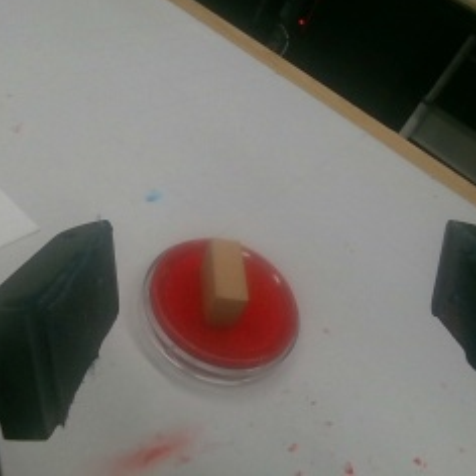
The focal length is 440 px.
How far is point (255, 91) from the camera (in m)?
0.43
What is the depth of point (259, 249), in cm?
27.2
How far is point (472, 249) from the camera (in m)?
0.09
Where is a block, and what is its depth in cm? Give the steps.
Pixel: (222, 279)
Edges: (224, 241), (224, 325)
Span in pixels = 325 − 241 = 84 px
Actual span ≈ 3.9 cm
Depth = focal length × actual span ÷ span in pixels = 440 × 3.9 ÷ 84 = 20.4 cm
